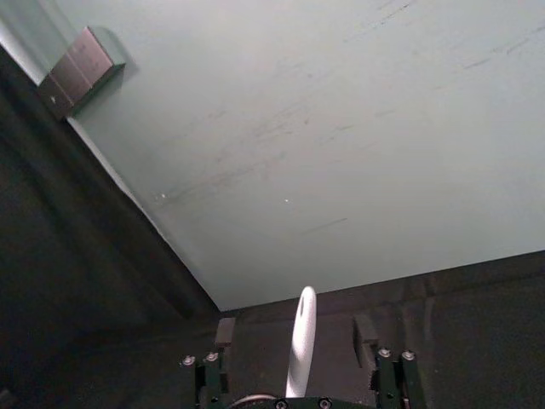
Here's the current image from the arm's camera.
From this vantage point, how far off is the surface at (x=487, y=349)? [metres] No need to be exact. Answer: 0.27 metres
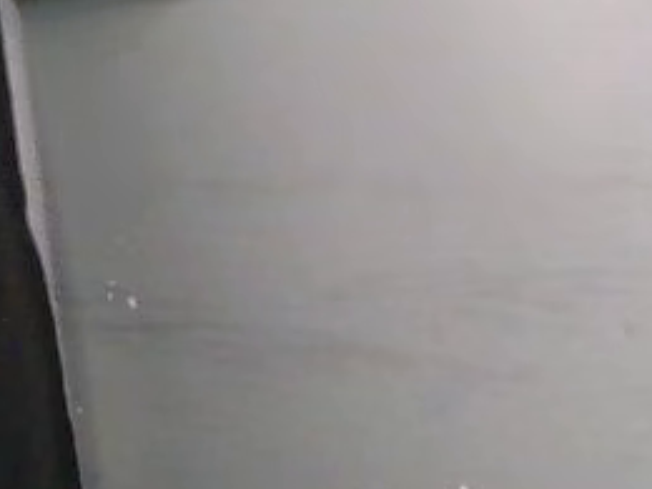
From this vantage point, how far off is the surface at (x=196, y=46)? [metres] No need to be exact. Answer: 0.83 metres
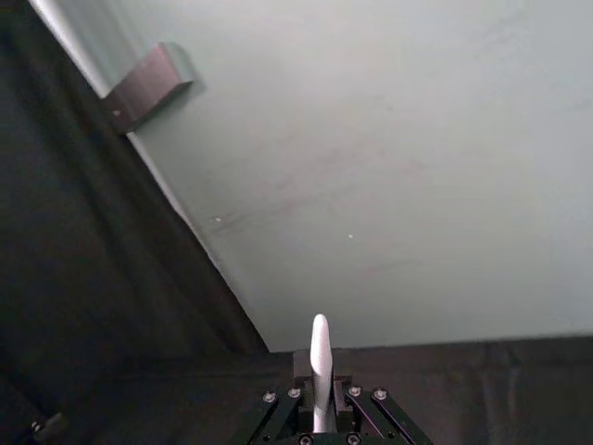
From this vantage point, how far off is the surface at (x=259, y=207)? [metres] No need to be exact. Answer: 0.85 metres
